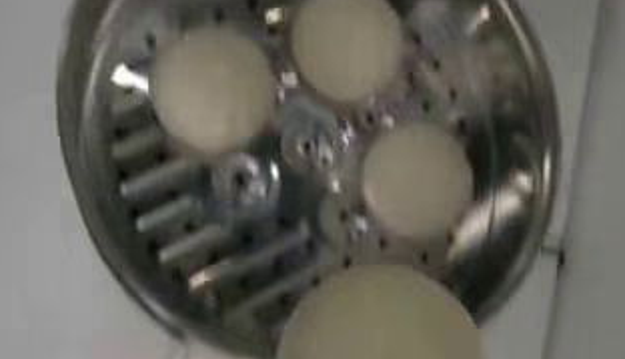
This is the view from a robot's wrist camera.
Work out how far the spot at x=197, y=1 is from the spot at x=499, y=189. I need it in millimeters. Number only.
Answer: 230
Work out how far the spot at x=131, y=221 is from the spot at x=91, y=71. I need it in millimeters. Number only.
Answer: 89
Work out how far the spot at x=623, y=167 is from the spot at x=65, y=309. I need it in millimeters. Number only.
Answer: 506
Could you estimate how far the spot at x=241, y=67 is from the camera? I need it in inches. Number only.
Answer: 17.2
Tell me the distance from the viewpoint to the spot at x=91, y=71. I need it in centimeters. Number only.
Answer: 39.6
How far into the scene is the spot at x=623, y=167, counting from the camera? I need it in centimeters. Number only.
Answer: 60.3
